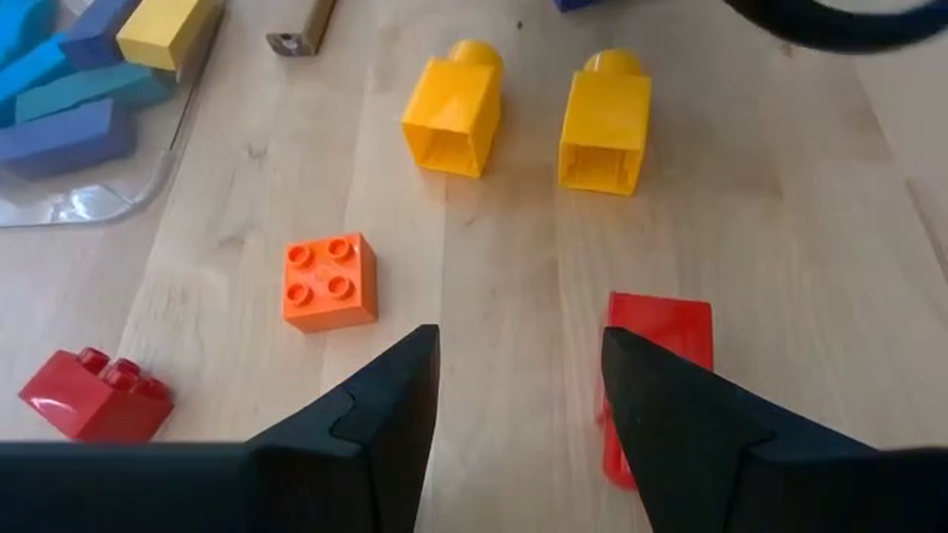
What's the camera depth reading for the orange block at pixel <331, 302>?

Looks like 0.180 metres.

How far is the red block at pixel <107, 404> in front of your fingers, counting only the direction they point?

Approx. 0.040 metres.

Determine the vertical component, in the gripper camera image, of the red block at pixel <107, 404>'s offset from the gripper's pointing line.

That's 0.043 metres down, gripper frame.

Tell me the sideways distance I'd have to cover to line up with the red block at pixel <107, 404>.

I'd say 0.138 metres to the left.

